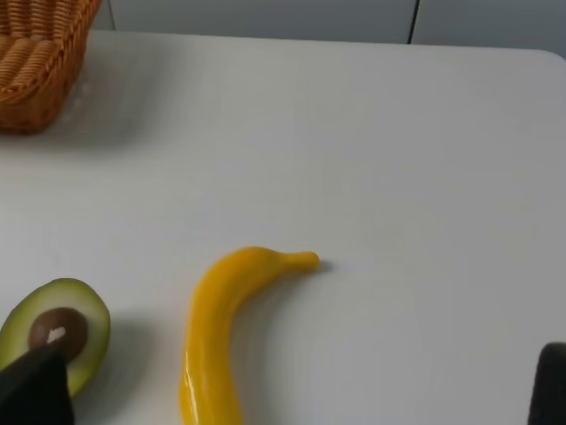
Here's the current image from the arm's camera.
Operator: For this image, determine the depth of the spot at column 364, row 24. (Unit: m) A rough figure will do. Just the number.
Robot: 0.75
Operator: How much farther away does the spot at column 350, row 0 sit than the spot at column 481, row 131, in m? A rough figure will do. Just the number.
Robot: 0.15
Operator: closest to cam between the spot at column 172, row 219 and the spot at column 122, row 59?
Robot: spot at column 172, row 219
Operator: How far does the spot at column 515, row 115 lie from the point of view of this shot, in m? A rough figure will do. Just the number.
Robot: 0.59
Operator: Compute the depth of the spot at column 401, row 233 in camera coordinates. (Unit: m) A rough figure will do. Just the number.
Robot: 0.49
